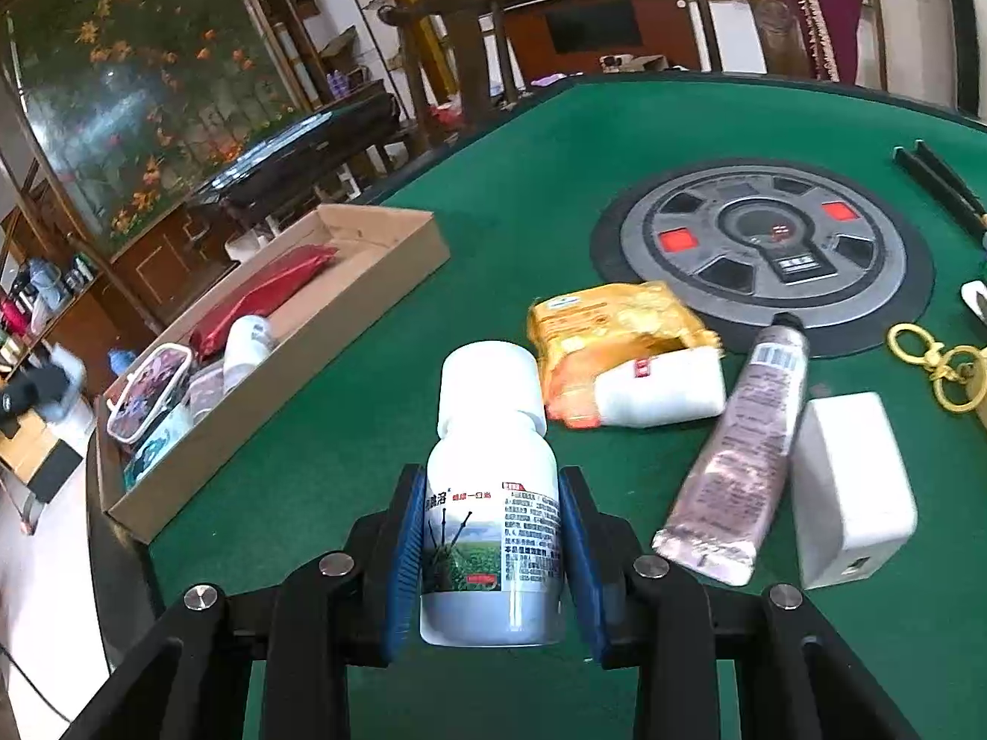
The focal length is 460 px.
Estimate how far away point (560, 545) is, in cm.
10.1
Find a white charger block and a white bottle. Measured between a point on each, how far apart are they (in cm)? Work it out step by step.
White charger block: pixel (852, 494), depth ≈ 8.5 cm
White bottle: pixel (492, 508), depth ≈ 9.8 cm
Difference in the image plane ≈ 9.2 cm
Depth difference = 9.8 − 8.5 = 1.3 cm
Straight-line distance = √(difference in the image plane² + depth difference²) = √(9.2² + 1.3²) = 9.3 cm
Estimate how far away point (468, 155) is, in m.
0.522
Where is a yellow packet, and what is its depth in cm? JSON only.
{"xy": [583, 333], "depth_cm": 18.8}
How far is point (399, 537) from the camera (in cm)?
8.6
